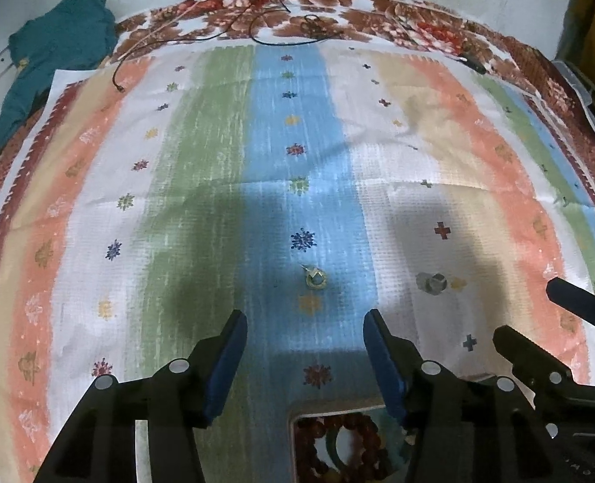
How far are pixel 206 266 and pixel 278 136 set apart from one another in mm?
174

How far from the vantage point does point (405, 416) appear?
62mm

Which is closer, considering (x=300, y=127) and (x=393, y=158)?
(x=393, y=158)

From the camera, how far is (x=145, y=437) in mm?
145

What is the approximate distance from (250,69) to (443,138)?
0.321 metres

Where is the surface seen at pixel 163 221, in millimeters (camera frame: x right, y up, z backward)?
(-130, 20, -238)

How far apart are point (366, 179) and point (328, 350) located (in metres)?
0.174

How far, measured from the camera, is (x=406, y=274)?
0.739ft

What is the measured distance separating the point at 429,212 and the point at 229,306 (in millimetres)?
215

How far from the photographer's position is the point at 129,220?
23.6 cm

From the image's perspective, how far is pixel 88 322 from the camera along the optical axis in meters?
0.186

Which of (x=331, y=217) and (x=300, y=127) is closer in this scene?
(x=331, y=217)

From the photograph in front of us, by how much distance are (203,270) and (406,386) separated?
0.190 meters

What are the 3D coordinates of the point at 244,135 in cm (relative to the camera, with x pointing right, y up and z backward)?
(-6.4, 12.6, -29.9)

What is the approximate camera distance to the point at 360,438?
15.8 centimetres

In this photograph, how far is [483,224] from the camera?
9.92 inches

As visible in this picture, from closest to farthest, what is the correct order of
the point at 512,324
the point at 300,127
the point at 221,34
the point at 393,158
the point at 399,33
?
the point at 512,324 → the point at 393,158 → the point at 300,127 → the point at 221,34 → the point at 399,33

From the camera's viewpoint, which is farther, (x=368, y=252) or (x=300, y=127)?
(x=300, y=127)

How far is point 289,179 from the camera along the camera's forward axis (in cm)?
26.7

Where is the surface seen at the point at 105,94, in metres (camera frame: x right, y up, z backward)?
(-0.369, 0.285, -0.358)

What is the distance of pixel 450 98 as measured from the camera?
14.80 inches

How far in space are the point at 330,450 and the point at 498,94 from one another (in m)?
0.736

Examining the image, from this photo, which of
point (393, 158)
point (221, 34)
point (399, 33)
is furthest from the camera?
point (399, 33)
